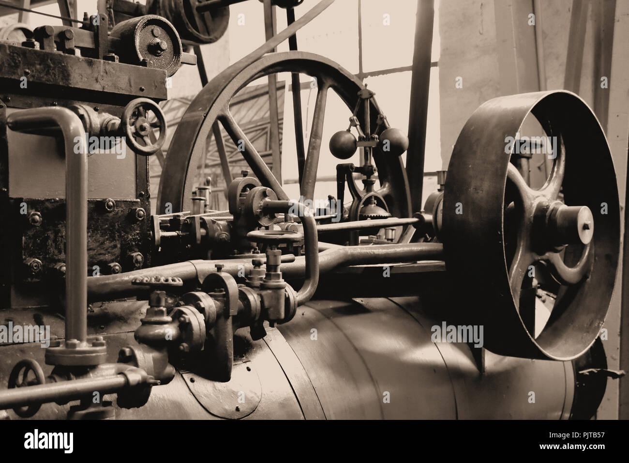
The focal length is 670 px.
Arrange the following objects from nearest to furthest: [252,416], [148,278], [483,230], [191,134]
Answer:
1. [148,278]
2. [252,416]
3. [483,230]
4. [191,134]

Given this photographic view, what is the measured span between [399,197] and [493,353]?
43.2 inches

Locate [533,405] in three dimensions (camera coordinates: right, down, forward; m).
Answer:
(0.89, 0.71, 2.73)

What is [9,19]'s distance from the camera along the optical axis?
9.02 m

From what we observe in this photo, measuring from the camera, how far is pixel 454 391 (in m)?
2.40

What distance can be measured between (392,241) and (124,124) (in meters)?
1.87

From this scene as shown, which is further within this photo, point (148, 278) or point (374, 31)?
point (374, 31)

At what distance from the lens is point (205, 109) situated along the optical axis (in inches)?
98.0

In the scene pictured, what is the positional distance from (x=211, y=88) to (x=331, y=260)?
2.96ft

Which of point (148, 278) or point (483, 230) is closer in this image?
point (148, 278)

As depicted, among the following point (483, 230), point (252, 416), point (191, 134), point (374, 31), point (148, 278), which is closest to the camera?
point (148, 278)

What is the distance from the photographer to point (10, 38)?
1.71m

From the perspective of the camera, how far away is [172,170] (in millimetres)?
2500

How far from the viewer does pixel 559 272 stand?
2.40 meters

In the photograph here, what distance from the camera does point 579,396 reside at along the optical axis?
3.07 m

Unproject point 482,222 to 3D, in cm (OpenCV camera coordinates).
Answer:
(51, -3, 207)

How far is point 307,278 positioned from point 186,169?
2.85 feet

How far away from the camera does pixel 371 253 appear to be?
2229mm

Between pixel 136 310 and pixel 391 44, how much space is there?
21.5 feet

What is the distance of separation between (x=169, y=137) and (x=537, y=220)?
9.94 m

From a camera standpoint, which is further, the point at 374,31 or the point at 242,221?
the point at 374,31

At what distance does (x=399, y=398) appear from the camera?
2215 mm
